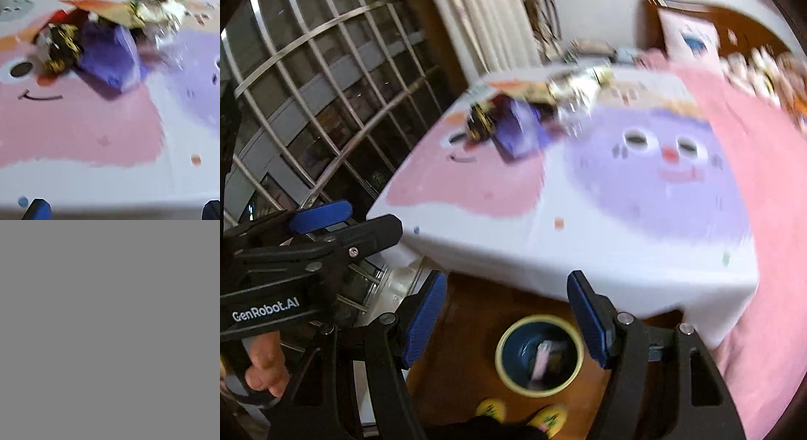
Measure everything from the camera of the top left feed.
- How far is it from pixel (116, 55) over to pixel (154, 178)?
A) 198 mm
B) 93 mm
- A
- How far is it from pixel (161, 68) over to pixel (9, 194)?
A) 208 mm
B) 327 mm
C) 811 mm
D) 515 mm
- B
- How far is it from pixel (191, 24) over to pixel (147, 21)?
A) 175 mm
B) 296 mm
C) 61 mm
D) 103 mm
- A
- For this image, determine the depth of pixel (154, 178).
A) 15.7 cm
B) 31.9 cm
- B
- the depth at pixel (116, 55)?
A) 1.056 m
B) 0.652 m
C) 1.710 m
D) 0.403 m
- D
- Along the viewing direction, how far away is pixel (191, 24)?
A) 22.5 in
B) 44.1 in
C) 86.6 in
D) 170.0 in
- A
